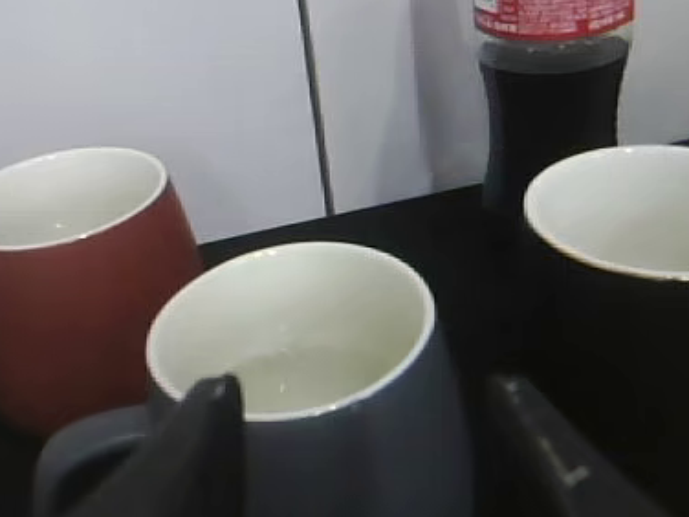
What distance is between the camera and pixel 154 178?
0.331 metres

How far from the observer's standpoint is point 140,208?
307 mm

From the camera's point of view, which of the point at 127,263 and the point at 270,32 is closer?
the point at 127,263

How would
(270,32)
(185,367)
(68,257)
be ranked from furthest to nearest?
1. (270,32)
2. (68,257)
3. (185,367)

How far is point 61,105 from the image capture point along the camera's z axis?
39.0 centimetres

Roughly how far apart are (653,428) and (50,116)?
0.905 ft

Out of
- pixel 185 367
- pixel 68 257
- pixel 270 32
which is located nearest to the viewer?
pixel 185 367

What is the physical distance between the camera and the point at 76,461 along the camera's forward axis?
0.229 metres

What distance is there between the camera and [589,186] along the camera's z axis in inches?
11.61

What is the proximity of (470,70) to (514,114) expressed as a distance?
0.294 feet

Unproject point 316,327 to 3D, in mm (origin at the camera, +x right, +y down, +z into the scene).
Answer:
(-8, 20, 265)

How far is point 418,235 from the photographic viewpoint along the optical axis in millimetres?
422

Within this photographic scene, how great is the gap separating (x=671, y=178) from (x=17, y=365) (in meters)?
0.226

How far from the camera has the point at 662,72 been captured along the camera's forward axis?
1.537 ft

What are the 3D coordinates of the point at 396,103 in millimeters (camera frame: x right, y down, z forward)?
(25, -75, 431)

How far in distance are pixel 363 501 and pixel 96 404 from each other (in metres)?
0.131

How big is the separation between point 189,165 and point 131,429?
8.07 inches

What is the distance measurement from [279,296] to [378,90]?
0.187 m

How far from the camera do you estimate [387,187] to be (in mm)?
450

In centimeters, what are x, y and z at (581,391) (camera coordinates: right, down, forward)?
(6.8, 3.8, 26.2)

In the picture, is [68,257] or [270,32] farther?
[270,32]

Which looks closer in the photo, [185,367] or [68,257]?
[185,367]

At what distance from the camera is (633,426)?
259 mm
